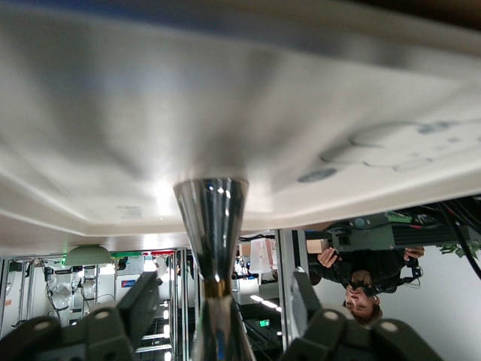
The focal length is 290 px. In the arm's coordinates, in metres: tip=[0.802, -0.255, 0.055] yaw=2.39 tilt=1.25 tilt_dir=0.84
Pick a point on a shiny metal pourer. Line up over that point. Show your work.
Shiny metal pourer: at (211, 203)
Spot straight below the gripper: (218, 193)
Error right in the image ~ -0.001 m
Error up in the image ~ 0.030 m (as if seen from straight overhead; perspective puts the point's pixel below the landing spot)
Image right, in the arm's axes = (cos(yaw), sin(yaw)) = (cos(2.39), sin(2.39)) = (-0.731, 0.683)
Image up, in the arm's axes = (-sin(yaw), cos(yaw)) = (-0.683, -0.731)
Move = error right * image right + error up * image up = -0.001 * (-0.731, 0.683) + 0.030 * (-0.683, -0.731) = (-0.020, -0.023) m
Goal = tip + move = (0.802, -0.255) + (-0.020, -0.023) = (0.782, -0.278) m
Distance to move = sqrt((-0.020)**2 + (-0.023)**2) = 0.030 m
Lined up before moving (within 0.02 m)? 0.030 >= 0.02, so no
